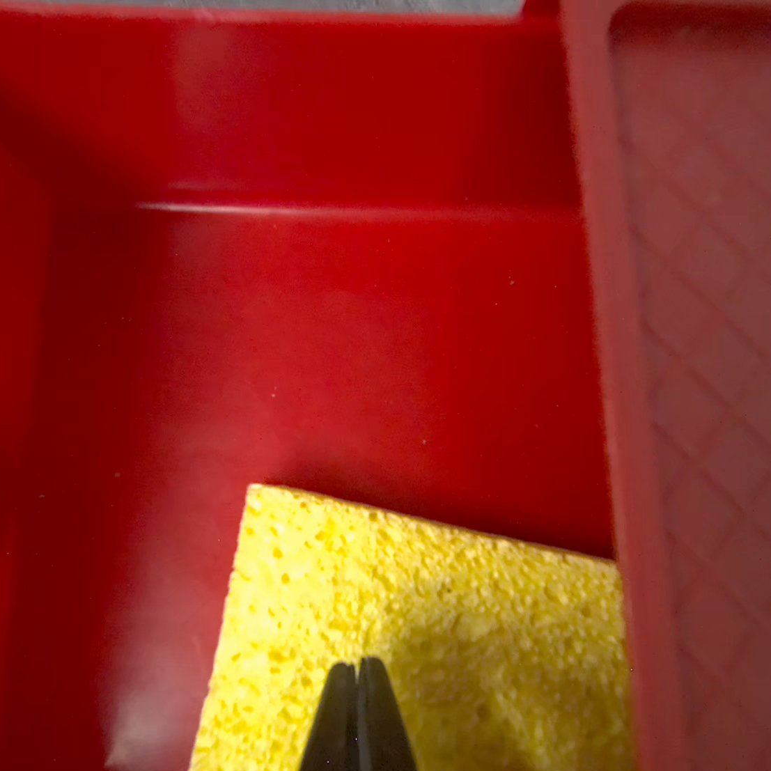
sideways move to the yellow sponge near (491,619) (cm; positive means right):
3.1
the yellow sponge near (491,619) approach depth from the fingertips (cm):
1.6
